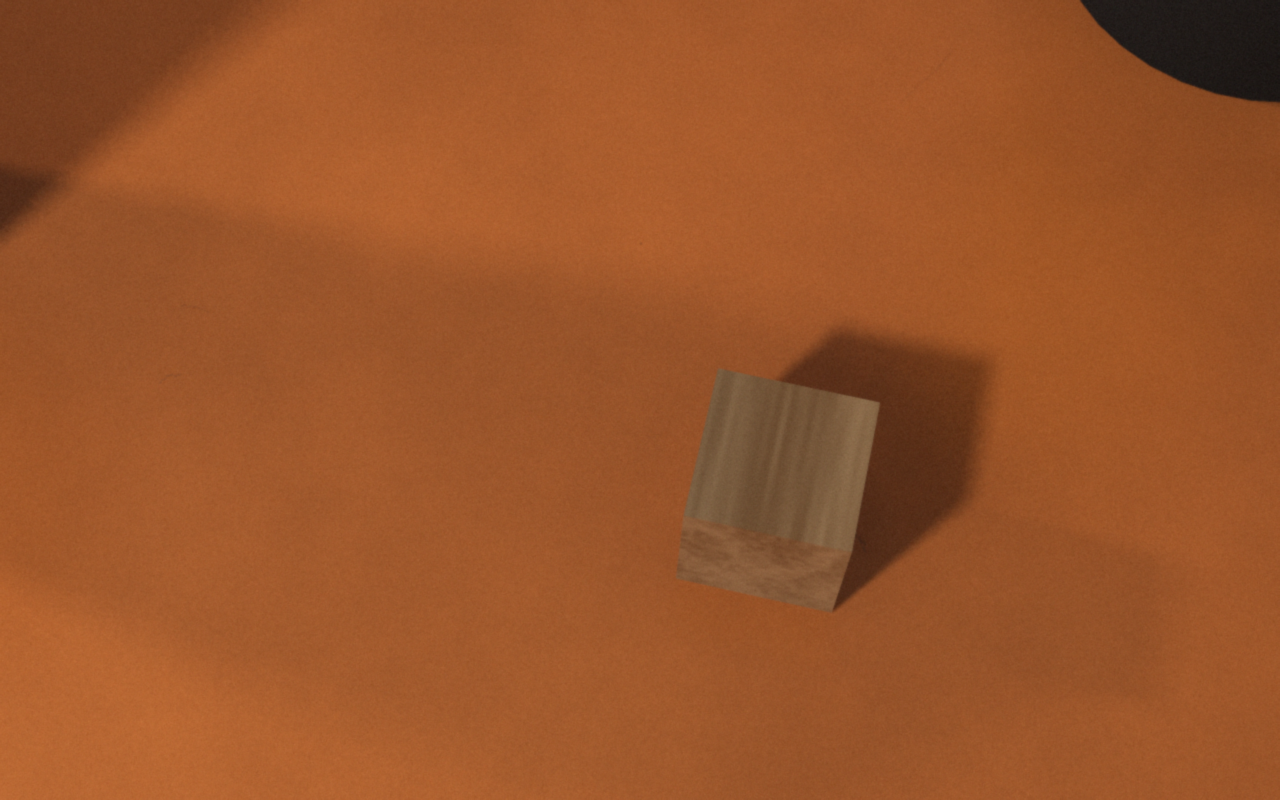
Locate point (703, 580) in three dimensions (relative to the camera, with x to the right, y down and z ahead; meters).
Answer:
(0.010, 0.029, 0.309)

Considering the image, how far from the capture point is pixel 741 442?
29.4 centimetres

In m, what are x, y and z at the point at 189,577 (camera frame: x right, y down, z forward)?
(-0.073, 0.029, 0.309)

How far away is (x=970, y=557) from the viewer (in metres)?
0.32

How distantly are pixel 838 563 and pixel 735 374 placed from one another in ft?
0.11

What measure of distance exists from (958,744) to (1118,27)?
144 millimetres

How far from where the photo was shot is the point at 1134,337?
0.33 m

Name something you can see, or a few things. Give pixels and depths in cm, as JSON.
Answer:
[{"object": "block", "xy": [776, 490], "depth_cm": 29.1}]

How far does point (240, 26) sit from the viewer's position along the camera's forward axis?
0.36m

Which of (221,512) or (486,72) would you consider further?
(486,72)

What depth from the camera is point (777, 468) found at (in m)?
0.29

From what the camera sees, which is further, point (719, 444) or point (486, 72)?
point (486, 72)

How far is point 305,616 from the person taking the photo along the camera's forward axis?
1.006 feet

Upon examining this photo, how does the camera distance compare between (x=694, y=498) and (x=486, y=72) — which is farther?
(x=486, y=72)

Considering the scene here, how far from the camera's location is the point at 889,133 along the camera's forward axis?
352 mm

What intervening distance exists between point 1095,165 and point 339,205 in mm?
138

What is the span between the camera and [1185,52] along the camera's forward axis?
13.88 inches

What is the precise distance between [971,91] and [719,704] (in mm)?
129
